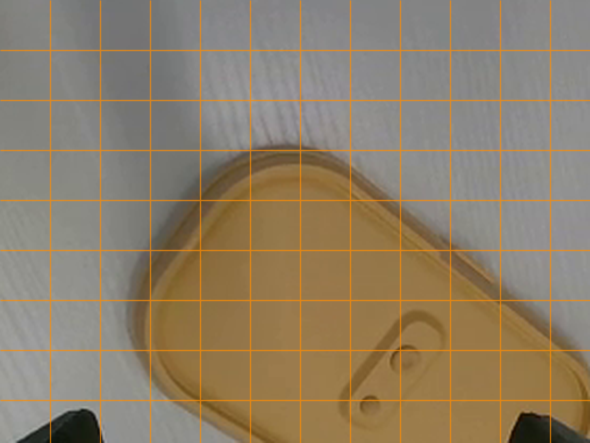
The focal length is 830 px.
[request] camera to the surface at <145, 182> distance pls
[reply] Around 0.275 m.
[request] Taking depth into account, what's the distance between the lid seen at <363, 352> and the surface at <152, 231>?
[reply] Around 0.086 m.
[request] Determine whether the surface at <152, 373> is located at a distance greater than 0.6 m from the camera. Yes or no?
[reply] No.
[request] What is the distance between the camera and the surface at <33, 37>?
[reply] Around 0.261 m.
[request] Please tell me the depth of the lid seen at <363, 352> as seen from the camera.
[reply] Around 0.296 m.
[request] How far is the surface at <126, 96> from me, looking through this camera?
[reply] Around 0.269 m.
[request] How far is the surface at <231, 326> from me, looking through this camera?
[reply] Around 0.283 m.
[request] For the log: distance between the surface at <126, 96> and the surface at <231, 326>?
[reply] Around 0.082 m.
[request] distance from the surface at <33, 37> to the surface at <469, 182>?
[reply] Around 0.152 m.
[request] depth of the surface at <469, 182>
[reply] Around 0.299 m.
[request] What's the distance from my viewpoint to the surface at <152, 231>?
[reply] Around 0.279 m.
